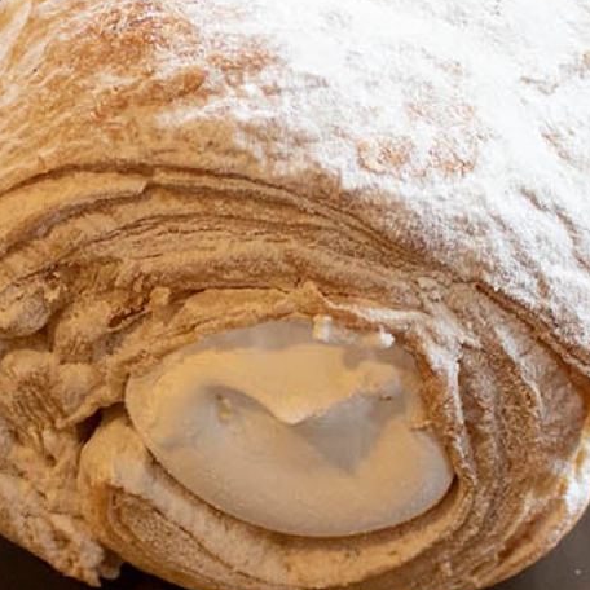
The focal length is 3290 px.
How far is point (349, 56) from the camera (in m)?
0.344
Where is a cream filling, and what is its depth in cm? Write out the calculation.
Location: (294, 427)
Endpoints: (127, 391), (449, 462)
Size in pixels = √((449 − 127)² + (462 − 391)²) = 330 px
Physical size ≈ 3.6 cm
Distance = focal length × physical size / size in pixels = 3290 × 3.6 / 330 = 35.9 cm
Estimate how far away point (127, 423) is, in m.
0.364
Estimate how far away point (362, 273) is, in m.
0.341
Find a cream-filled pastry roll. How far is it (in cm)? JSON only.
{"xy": [308, 127], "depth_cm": 33.8}
